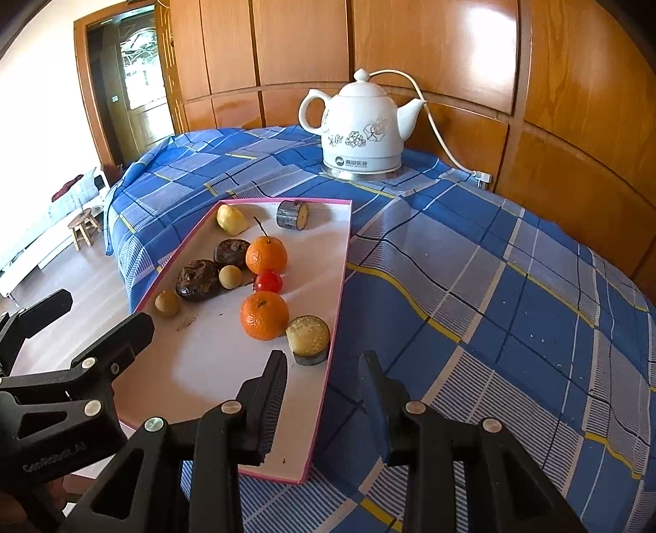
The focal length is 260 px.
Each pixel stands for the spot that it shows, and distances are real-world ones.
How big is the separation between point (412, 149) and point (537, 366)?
51.3 centimetres

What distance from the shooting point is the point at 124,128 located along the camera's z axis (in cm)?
267.4

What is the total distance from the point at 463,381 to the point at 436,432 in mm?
149

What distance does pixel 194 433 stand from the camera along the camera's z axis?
63mm

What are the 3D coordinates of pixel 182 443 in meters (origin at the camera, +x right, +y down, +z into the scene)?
(-0.045, 0.054, 0.058)

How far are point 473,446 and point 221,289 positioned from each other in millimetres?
254

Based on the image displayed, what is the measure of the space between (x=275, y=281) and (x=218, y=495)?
20.3cm

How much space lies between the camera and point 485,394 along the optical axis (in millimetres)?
169

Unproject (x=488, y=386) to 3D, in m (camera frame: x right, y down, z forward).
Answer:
(0.136, 0.098, 0.174)

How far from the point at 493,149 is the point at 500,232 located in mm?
212

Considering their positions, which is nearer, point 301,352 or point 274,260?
point 301,352

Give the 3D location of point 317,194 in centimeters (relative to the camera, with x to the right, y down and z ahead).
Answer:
(-1.6, -11.3, 39.9)

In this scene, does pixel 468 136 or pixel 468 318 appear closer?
pixel 468 318

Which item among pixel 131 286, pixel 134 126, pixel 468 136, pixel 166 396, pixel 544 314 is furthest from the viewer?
pixel 134 126

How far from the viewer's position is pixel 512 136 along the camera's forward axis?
1.208 ft

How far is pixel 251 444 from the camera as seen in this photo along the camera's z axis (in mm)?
62

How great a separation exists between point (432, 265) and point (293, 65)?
704 millimetres

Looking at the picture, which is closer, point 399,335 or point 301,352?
point 301,352

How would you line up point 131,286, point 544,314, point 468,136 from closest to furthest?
point 544,314 < point 131,286 < point 468,136

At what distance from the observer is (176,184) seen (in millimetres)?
512

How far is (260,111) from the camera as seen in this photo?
799 mm

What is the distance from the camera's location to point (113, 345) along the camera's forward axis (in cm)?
8.6

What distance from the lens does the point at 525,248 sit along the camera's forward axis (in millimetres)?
309
